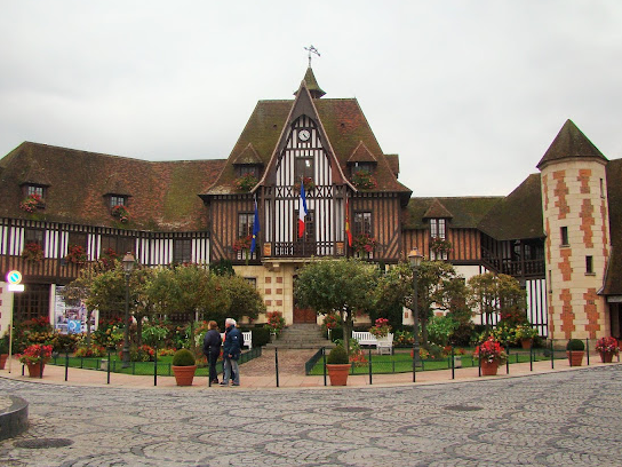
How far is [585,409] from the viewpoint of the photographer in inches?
503

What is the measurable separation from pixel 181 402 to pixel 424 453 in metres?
6.94

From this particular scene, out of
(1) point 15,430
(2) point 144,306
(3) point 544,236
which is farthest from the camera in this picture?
(3) point 544,236

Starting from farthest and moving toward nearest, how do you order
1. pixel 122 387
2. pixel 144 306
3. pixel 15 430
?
1. pixel 144 306
2. pixel 122 387
3. pixel 15 430

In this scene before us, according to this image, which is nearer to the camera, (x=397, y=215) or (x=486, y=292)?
(x=486, y=292)

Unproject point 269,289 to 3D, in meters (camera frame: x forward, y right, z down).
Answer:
(34.38, -2.05, 2.72)

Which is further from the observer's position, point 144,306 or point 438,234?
point 438,234

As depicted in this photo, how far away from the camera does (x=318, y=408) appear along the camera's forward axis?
13412 millimetres

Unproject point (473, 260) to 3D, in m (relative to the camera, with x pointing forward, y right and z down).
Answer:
(34.97, 8.14, 1.34)

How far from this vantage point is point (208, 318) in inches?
1255

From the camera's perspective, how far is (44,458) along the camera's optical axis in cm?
859

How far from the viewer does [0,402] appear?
11.5 metres

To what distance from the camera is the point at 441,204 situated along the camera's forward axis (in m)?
36.4

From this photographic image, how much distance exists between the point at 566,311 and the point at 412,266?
1231 centimetres

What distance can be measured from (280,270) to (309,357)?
8.88m

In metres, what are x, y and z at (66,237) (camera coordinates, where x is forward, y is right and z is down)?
(34.11, -11.92, 0.19)

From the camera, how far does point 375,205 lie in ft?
115

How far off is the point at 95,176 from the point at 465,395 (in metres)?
27.3

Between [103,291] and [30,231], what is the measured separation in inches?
317

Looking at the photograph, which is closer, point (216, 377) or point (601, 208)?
point (216, 377)

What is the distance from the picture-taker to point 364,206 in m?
35.0

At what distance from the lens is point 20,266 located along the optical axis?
1273 inches

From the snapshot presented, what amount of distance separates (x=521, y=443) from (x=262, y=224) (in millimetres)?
25576
